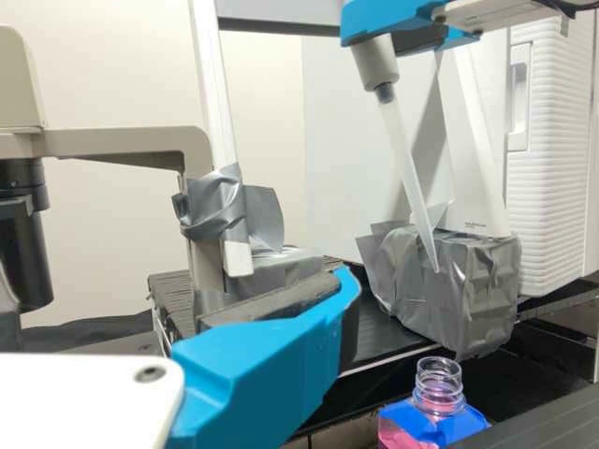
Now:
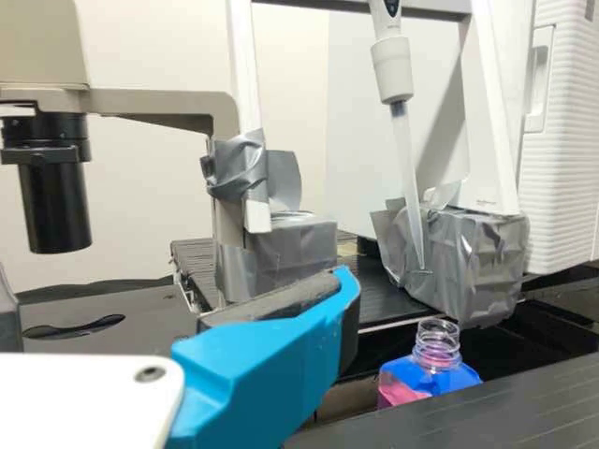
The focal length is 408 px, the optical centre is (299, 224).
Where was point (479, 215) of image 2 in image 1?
[470, 239]
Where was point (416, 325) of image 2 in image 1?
[413, 361]
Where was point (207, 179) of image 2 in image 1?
[180, 219]
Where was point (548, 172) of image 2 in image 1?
[535, 191]
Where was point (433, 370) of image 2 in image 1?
[437, 416]
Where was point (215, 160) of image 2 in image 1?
[189, 199]
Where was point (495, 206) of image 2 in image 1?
[485, 228]
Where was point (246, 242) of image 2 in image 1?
[227, 286]
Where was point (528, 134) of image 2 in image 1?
[512, 152]
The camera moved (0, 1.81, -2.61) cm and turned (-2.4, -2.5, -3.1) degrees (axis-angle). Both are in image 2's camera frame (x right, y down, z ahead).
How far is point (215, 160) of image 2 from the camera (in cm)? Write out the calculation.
Same point in image 1: (189, 199)
Lens distortion: small
With the camera's turn undone = (189, 199) rotated by (2.4, 2.5, 3.1) degrees = (209, 177)
Disparity in y = 177 - 160 = 17 px
Pixels from centre = 177 - 224 = -47 px
Depth = (focal length * move down - pixels from centre * move ahead) / disparity = (408 * 1.81 - (-47) * (-2.61)) / 17 = (738.48 - 122.67) / 17 = 615.81 / 17 = 36.2 cm
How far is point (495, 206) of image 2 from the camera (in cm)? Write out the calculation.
Same point in image 1: (485, 228)
Lens distortion: small
With the camera's turn undone = (485, 228) rotated by (2.4, 2.5, 3.1) degrees = (507, 222)
Disparity in y = 222 - 206 = 16 px
Pixels from centre = 222 - 224 = -2 px
Depth = (focal length * move down - pixels from centre * move ahead) / disparity = (408 * 1.81 - (-2) * (-2.61)) / 16 = (738.48 - 5.22) / 16 = 733.26 / 16 = 45.8 cm
